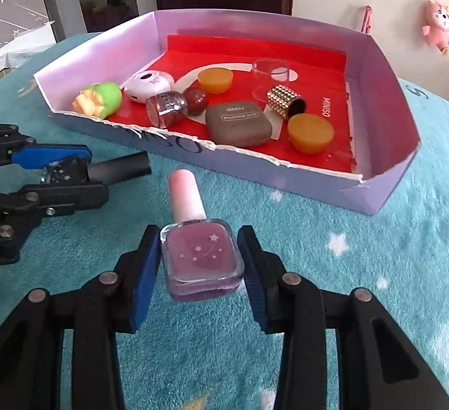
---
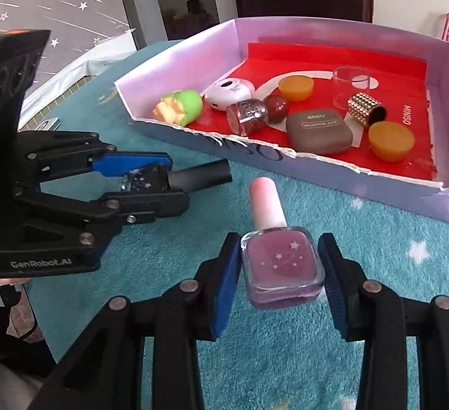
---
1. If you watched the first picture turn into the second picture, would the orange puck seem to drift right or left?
right
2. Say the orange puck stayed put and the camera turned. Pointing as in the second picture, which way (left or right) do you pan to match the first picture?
right
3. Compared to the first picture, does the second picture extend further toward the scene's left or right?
left
